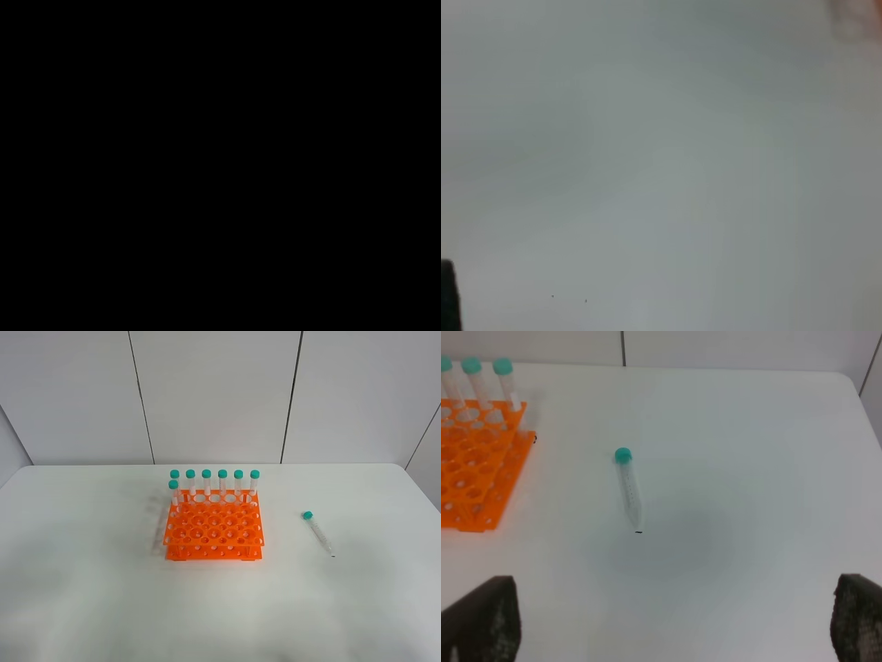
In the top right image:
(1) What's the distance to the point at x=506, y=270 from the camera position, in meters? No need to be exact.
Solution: 0.35 meters
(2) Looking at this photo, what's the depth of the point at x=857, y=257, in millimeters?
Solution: 350 millimeters
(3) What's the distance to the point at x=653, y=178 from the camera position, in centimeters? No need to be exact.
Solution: 37 centimeters
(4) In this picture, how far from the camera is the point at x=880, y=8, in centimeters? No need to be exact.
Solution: 43 centimeters
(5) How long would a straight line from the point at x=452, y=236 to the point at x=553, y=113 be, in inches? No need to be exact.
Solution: 4 inches
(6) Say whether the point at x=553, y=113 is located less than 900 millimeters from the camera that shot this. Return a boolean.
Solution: true
